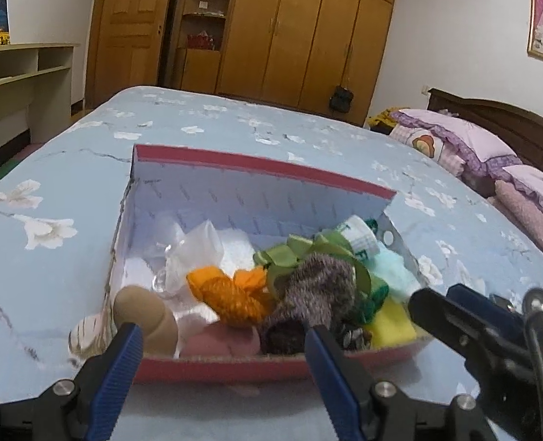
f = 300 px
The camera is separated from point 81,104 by 107 inches.
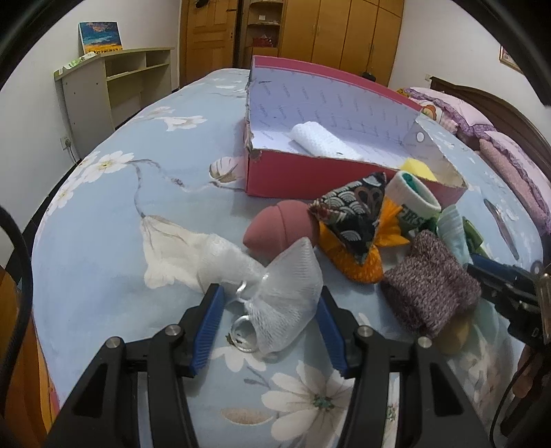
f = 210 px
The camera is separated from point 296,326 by 4 inches.
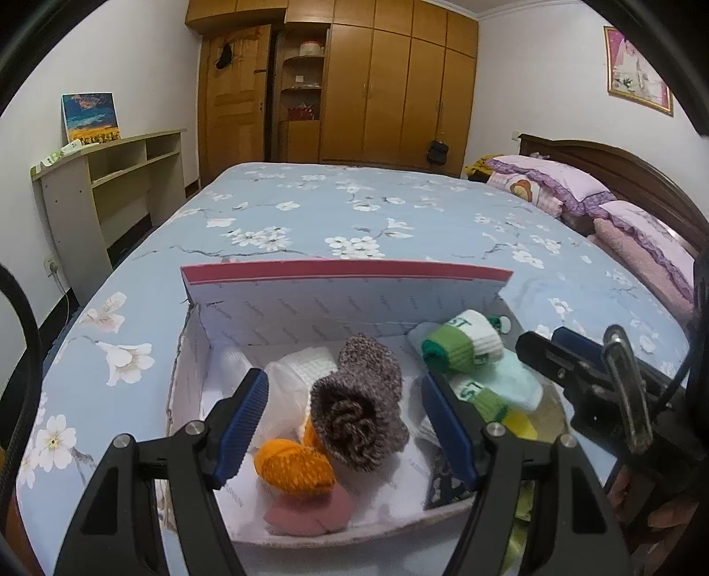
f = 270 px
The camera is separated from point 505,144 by 75 inches.
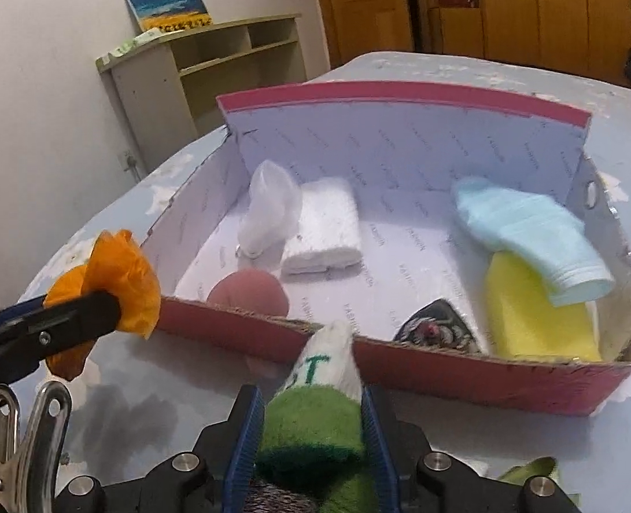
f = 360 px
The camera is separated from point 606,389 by 4 inches.
